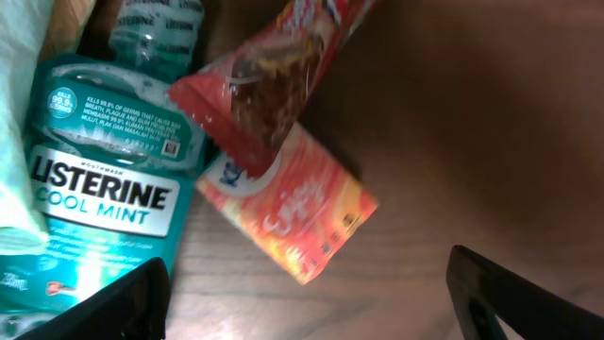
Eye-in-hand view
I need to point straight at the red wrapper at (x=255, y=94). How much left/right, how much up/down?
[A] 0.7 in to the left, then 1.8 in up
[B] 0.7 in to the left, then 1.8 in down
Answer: A
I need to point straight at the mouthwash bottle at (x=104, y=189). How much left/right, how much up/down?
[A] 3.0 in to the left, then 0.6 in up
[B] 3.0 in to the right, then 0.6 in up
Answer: A
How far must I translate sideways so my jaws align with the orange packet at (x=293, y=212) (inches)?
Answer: 0.1 in to the left
